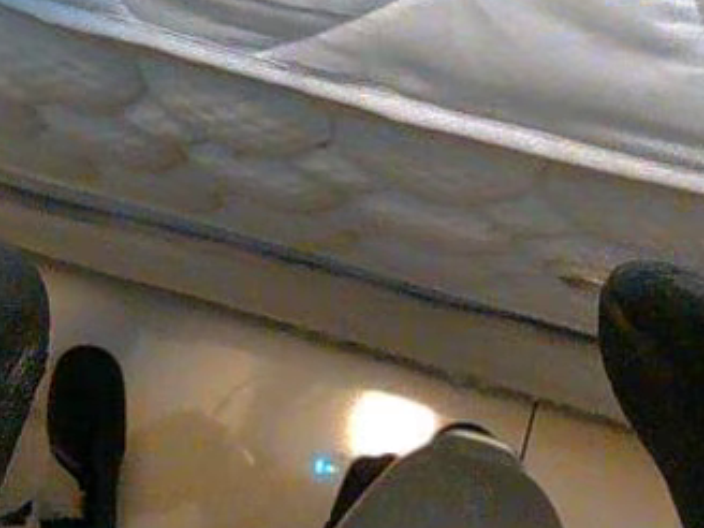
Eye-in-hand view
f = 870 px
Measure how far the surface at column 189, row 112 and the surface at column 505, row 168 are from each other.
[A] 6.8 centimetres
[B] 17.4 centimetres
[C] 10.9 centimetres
C
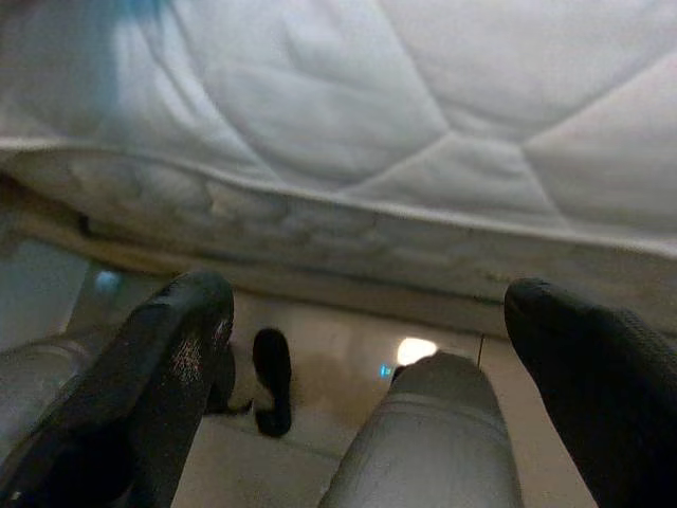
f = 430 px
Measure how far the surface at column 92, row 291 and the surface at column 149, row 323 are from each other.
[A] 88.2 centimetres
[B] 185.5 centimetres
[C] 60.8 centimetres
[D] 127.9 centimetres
A
